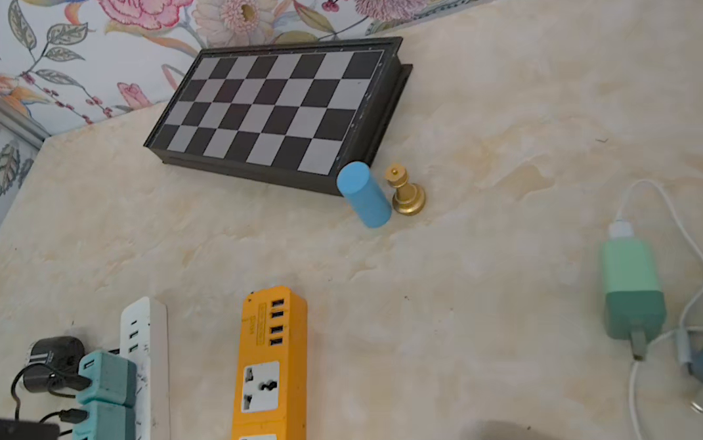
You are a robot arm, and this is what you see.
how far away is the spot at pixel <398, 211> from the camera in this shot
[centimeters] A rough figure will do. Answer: 39 centimeters
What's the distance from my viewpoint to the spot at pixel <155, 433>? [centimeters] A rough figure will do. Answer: 37 centimeters
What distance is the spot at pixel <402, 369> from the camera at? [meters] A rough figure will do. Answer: 0.34 meters
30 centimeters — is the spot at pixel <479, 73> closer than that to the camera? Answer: no
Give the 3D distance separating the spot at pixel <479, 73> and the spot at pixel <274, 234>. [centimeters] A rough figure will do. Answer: 25 centimeters
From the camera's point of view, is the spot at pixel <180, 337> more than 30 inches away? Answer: no
